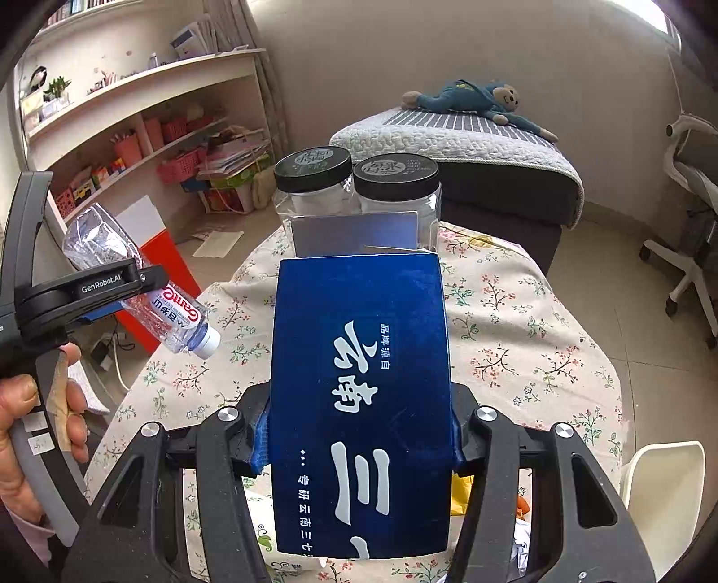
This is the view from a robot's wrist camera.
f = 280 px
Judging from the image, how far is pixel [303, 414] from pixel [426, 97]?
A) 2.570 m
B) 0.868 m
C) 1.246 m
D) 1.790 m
B)
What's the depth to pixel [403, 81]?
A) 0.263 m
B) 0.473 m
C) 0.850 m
C)
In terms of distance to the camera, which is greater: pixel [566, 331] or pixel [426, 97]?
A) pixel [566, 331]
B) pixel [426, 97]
B)
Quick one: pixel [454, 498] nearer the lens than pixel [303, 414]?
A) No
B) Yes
A)
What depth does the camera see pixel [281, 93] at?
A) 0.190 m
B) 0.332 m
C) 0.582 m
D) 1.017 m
D)
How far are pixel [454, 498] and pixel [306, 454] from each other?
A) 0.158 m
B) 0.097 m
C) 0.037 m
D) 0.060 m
A)
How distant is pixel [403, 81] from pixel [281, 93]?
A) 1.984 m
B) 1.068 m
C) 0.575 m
C)
